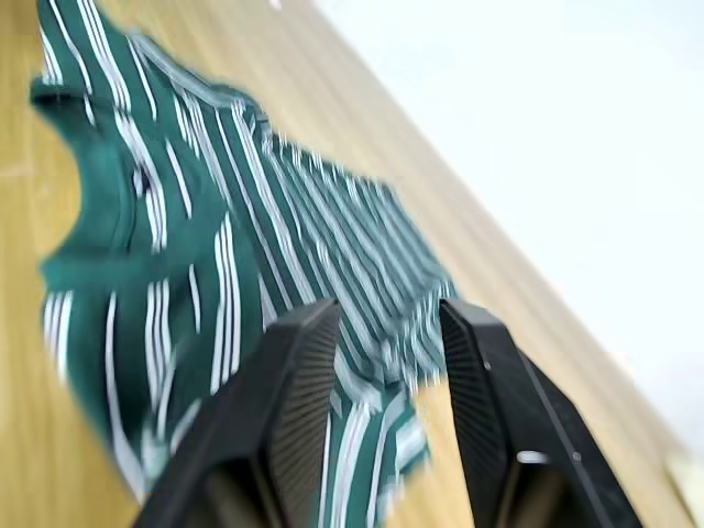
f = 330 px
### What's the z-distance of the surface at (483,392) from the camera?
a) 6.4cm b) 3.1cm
a) 6.4cm

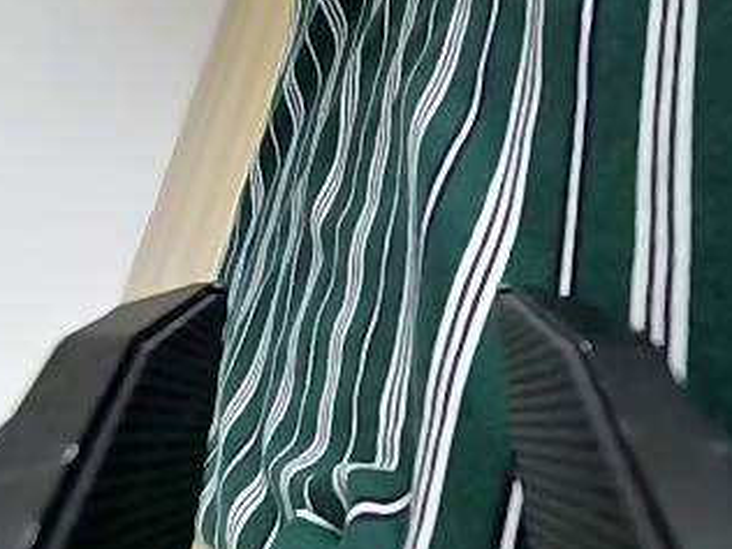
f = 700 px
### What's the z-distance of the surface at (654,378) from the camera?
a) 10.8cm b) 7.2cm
b) 7.2cm

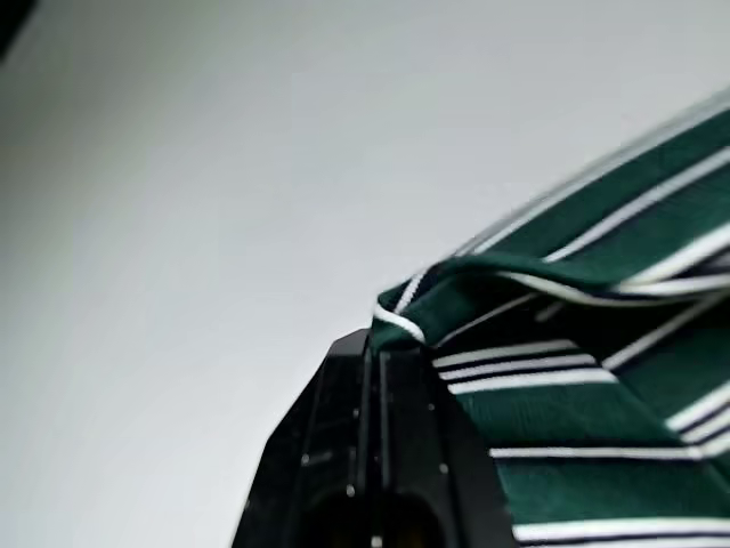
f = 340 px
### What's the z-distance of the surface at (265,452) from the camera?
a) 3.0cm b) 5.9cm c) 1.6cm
b) 5.9cm

